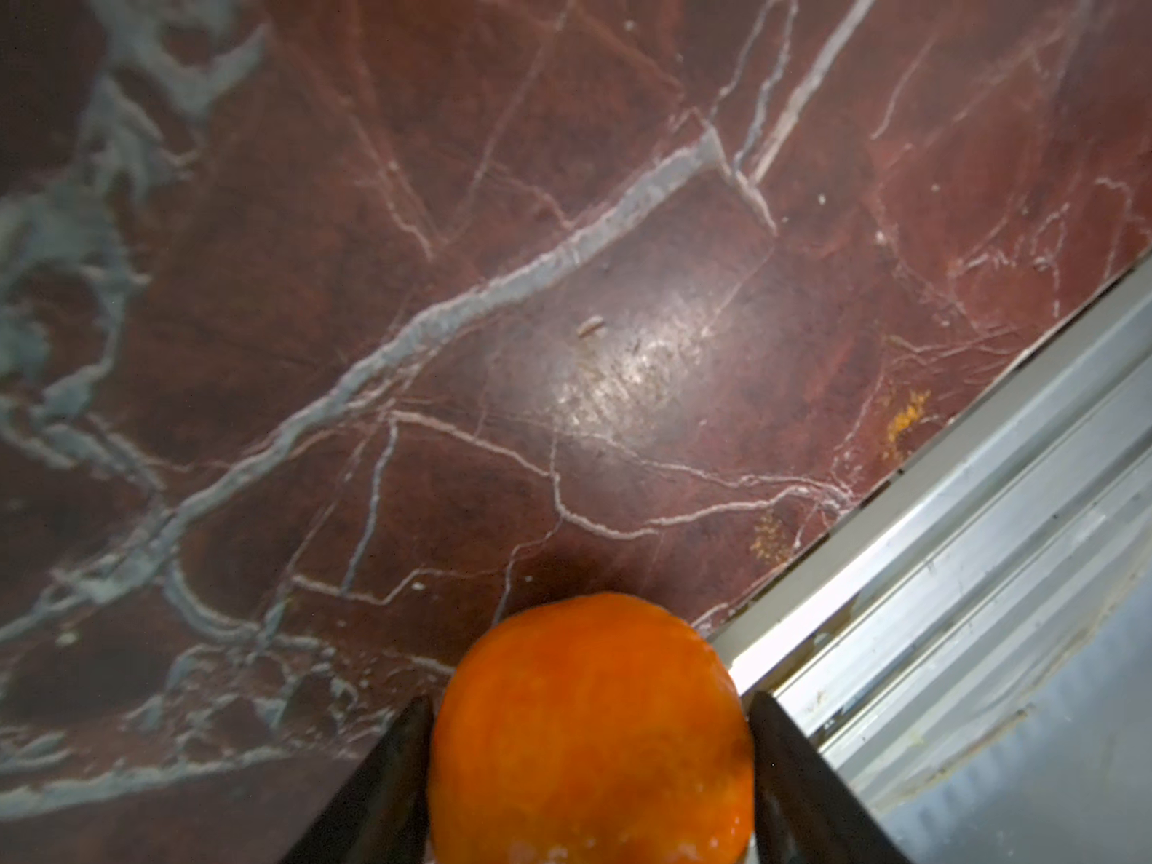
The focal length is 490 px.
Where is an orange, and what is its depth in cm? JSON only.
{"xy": [588, 738], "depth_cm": 7.3}
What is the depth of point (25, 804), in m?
0.087
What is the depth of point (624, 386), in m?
0.099
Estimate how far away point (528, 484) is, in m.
0.098
